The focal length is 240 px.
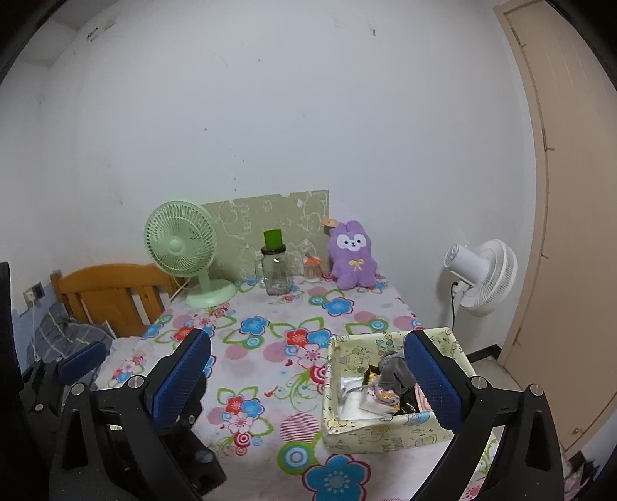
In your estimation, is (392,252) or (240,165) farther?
(392,252)

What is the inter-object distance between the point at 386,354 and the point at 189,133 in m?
0.85

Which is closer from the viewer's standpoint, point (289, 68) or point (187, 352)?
point (187, 352)

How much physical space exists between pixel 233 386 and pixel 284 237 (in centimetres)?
53.1

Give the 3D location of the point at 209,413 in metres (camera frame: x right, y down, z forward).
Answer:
(-0.164, 0.251, 0.317)

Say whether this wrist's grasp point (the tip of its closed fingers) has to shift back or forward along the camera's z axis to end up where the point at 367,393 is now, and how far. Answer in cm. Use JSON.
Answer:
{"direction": "forward", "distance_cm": 14.0}

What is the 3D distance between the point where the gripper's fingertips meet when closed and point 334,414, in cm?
16.6

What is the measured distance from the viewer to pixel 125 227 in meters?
0.74

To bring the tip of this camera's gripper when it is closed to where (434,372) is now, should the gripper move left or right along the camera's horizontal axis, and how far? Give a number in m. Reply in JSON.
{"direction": "right", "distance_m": 0.050}

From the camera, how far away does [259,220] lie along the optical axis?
0.78 meters

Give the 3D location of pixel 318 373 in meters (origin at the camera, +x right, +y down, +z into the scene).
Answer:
(0.022, 0.199, 0.402)

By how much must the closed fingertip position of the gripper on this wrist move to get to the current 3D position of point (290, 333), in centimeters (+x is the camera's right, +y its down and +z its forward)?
(-3.7, 12.0, 39.7)

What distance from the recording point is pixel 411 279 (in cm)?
87.7

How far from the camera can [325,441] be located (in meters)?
0.23

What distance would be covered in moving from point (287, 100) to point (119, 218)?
2.550ft

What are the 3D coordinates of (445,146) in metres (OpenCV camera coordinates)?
(0.520, -0.443, 0.699)

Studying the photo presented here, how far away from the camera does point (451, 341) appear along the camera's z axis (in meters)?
0.30

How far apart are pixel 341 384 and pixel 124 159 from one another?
1.01 m

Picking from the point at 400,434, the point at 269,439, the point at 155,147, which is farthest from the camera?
the point at 155,147

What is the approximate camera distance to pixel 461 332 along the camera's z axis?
100.8 centimetres

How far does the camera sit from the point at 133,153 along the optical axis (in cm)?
64.7

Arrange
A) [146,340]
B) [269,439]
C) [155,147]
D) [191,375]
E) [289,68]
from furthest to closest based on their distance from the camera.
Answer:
[155,147] → [289,68] → [146,340] → [269,439] → [191,375]

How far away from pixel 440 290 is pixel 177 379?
3.410 feet

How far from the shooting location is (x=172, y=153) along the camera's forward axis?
669mm

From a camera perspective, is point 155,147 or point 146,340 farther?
point 155,147

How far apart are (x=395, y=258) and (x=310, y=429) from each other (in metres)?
0.69

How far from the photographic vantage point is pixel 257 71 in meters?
0.59
